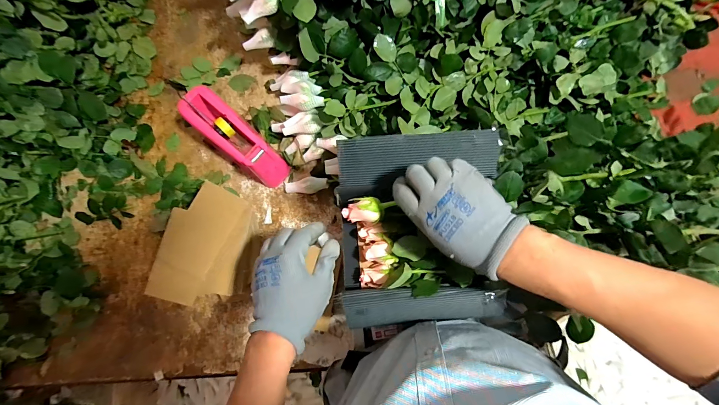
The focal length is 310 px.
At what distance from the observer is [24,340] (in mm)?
525

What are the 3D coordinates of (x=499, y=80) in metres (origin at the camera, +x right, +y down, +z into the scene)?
(0.251, -0.218, 0.551)

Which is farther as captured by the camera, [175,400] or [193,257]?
[175,400]

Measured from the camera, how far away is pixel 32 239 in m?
0.606

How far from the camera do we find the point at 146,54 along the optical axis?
0.661 meters

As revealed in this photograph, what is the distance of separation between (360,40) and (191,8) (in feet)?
1.378

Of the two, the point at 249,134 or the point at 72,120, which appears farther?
the point at 72,120

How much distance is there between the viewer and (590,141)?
44.0 centimetres

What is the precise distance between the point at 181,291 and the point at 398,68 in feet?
1.666

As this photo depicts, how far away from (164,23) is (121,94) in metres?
0.189

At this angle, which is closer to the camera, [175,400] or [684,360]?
[684,360]

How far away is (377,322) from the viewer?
0.413 m

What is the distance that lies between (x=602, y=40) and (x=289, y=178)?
61.8cm

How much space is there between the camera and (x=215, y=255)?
472mm

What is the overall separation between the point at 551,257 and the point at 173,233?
50.1 cm

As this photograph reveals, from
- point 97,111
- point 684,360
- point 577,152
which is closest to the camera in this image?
point 684,360

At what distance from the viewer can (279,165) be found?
582 mm

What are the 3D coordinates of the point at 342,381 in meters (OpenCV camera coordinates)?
(-0.026, 0.271, 0.469)

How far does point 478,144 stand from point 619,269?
0.651ft

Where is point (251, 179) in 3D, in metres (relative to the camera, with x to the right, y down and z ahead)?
(-0.216, -0.047, 0.617)

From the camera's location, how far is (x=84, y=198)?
60.9 centimetres

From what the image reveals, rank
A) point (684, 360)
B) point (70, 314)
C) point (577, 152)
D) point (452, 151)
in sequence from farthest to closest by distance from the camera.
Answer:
point (70, 314) → point (452, 151) → point (577, 152) → point (684, 360)

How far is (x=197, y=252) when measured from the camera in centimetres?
47.0
